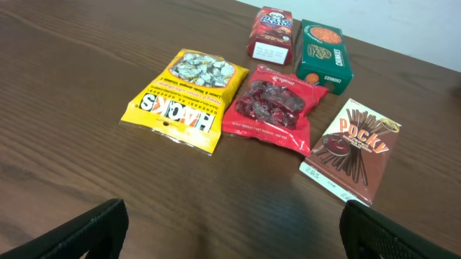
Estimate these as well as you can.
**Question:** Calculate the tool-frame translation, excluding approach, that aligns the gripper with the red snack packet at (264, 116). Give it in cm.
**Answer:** Right by 3.8cm, down by 3.4cm

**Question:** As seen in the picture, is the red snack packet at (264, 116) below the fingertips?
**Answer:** Nope

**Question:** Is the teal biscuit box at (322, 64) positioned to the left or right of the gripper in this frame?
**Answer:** Right

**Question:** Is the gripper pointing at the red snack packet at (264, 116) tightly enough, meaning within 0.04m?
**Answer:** Nope

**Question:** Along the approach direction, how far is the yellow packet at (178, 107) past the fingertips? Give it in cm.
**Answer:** 18.4cm

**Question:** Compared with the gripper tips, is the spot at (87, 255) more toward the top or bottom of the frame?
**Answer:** Bottom

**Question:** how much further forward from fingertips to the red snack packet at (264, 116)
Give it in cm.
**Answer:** 18.2cm

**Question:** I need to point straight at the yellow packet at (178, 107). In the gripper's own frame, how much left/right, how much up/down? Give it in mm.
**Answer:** Left by 62mm, down by 24mm

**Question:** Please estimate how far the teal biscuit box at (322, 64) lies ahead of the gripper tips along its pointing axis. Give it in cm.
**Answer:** 28.4cm

